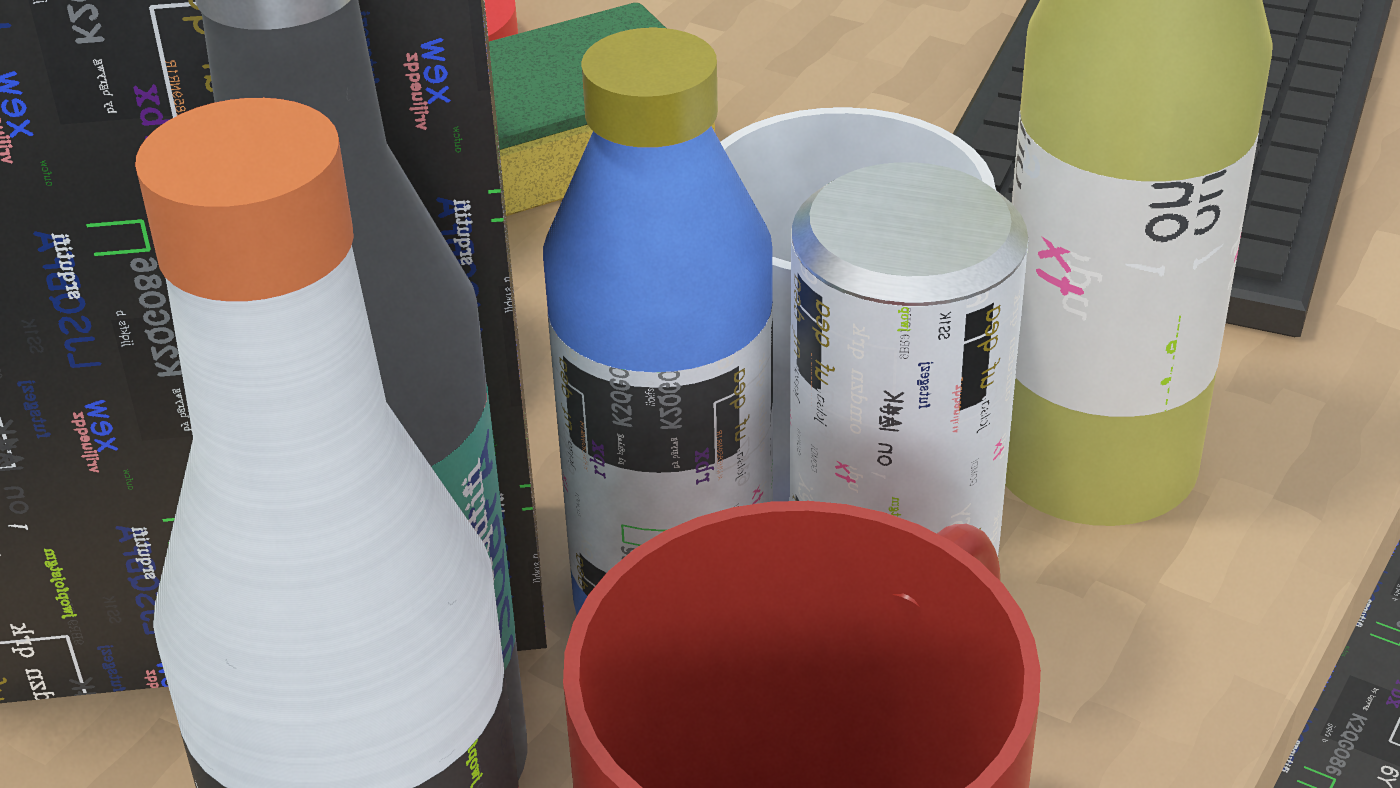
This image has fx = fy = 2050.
- depth reading for the bottle at (305,491): 12.9 inches
- shallower of point (168,346) and point (341,729): point (341,729)
- the mug at (803,657) range from camera: 17.5 inches
- the can at (906,344) ↔ the mug at (803,657) distance: 2.8 inches
- farther of point (678,246) and point (1000,186): point (1000,186)
